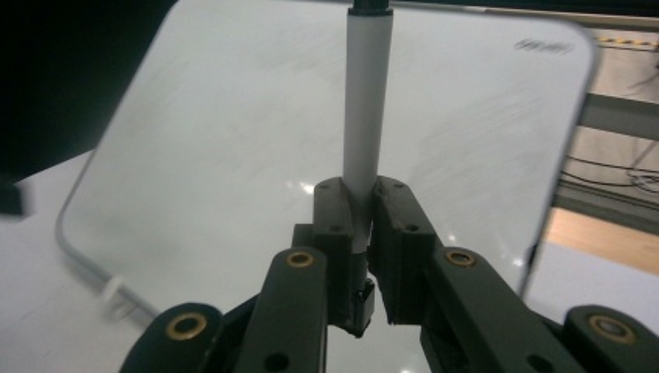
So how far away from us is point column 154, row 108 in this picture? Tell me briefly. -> 13.2 inches from the camera.
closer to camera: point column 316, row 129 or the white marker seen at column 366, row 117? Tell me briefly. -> Looks like the white marker seen at column 366, row 117.
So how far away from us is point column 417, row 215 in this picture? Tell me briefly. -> About 3.4 inches.
